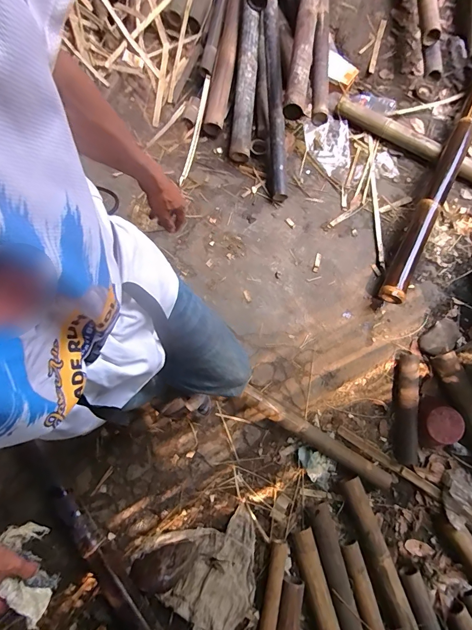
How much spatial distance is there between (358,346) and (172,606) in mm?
1107

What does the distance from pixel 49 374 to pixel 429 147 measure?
1.815m

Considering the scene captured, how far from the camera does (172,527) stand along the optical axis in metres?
1.284

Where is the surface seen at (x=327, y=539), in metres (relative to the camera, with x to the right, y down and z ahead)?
(0.321, 0.785, 1.217)

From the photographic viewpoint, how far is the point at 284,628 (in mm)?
1102

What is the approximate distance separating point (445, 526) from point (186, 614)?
91.3 cm

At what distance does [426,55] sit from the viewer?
5.446 ft

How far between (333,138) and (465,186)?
0.630 meters

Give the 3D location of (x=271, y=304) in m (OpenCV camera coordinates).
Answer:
(0.149, -0.037, 1.467)

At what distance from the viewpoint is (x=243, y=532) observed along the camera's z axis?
1.242m

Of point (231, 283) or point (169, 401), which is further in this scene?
point (231, 283)

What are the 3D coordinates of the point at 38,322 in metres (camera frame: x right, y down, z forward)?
(-0.169, 0.008, 0.326)

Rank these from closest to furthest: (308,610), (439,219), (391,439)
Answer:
(308,610), (391,439), (439,219)

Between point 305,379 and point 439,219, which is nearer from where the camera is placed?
point 305,379

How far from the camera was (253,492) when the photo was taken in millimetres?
1323

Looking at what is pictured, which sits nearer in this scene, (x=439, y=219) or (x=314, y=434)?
(x=314, y=434)

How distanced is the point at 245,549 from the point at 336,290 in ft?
3.339

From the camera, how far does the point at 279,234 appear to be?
1.569 metres

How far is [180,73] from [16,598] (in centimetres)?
200.4

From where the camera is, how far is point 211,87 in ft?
5.496

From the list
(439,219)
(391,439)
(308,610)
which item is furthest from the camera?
(439,219)

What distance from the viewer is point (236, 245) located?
1547 mm

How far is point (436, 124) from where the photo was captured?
5.655ft
